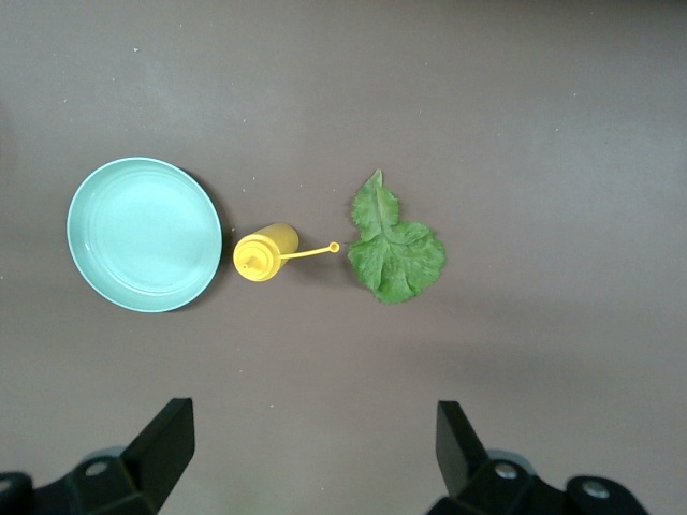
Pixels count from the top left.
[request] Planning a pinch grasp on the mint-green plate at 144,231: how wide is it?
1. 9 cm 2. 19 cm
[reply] 2
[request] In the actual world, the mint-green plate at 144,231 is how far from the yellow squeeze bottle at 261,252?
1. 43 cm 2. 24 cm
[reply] 2
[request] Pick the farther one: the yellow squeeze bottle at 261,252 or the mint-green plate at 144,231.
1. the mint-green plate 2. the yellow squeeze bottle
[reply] 1
